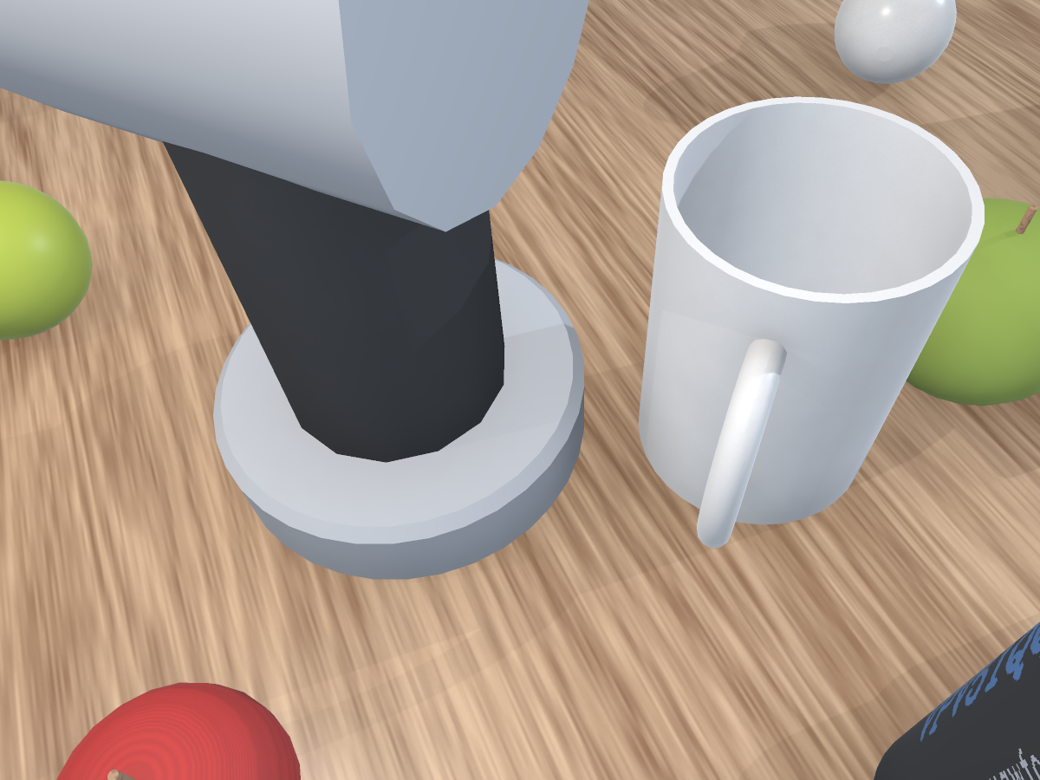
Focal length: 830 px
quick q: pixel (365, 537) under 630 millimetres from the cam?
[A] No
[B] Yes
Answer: [B] Yes
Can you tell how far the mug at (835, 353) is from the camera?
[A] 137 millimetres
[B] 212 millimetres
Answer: [B] 212 millimetres
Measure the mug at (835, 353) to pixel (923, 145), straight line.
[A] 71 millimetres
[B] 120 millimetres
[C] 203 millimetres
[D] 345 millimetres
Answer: [A] 71 millimetres
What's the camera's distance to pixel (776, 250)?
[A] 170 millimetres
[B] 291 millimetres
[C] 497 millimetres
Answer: [B] 291 millimetres
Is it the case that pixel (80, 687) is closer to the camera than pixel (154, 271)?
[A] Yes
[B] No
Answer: [A] Yes
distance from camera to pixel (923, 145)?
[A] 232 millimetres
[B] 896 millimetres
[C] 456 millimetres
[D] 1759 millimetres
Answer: [A] 232 millimetres
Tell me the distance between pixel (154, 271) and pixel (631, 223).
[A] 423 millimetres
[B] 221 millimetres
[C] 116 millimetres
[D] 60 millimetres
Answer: [B] 221 millimetres
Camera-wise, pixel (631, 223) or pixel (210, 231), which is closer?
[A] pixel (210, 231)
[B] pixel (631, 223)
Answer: [A] pixel (210, 231)
